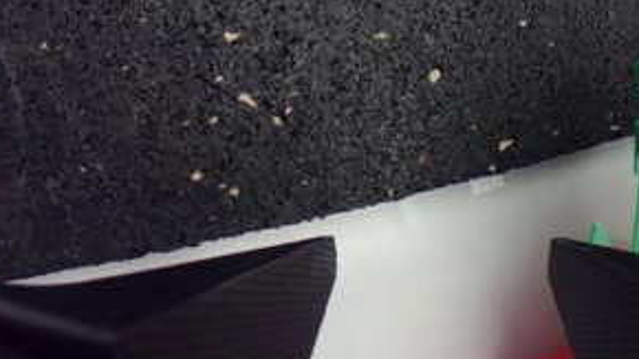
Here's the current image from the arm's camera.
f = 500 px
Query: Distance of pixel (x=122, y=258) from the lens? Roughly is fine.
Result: 16 cm
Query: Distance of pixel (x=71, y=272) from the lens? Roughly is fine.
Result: 15 cm
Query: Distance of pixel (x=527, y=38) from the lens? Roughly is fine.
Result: 17 cm
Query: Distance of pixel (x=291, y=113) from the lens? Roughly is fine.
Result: 16 cm
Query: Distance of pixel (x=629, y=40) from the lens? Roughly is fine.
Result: 18 cm
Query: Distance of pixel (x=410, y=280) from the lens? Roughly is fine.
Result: 19 cm
